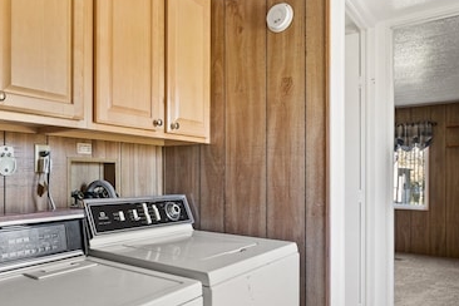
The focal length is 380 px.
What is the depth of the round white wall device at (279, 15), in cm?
173.7
